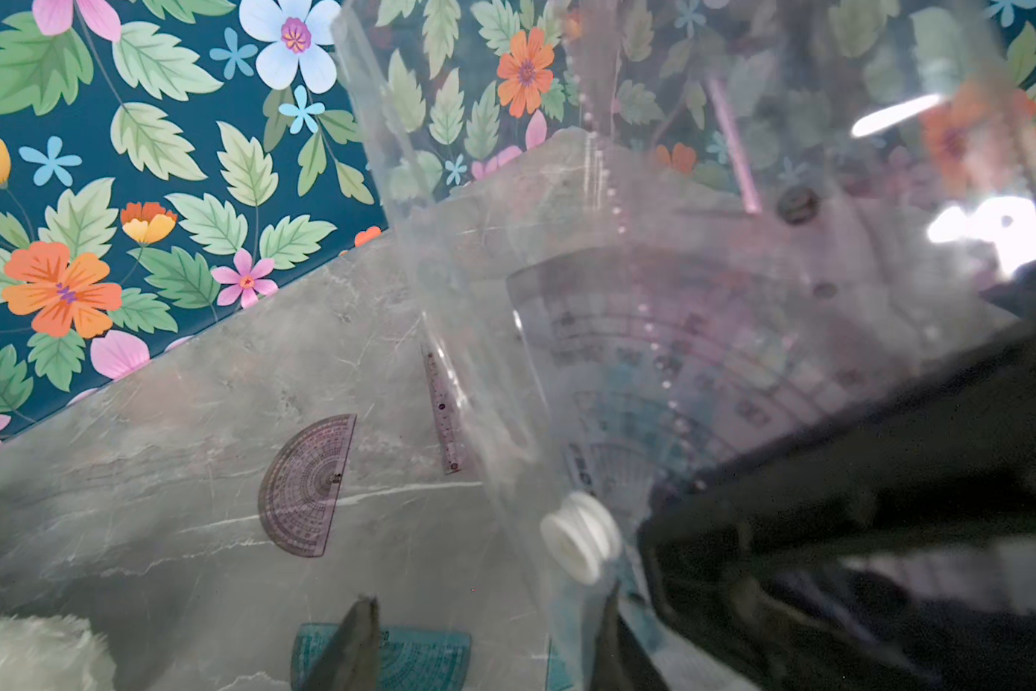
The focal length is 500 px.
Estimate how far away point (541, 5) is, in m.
0.09
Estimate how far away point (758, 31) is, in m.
0.06
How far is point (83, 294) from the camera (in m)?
0.41
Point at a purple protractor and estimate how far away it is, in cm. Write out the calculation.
Position in the image: (301, 480)
Edges: (285, 550), (316, 422)
Apparent size = sqrt((316 - 285)**2 + (550 - 422)**2) = 132 px
Actual size ~ 8.7 cm
Depth = focal length * actual size / apparent size = 500 * 8.7 / 132 = 33.0 cm
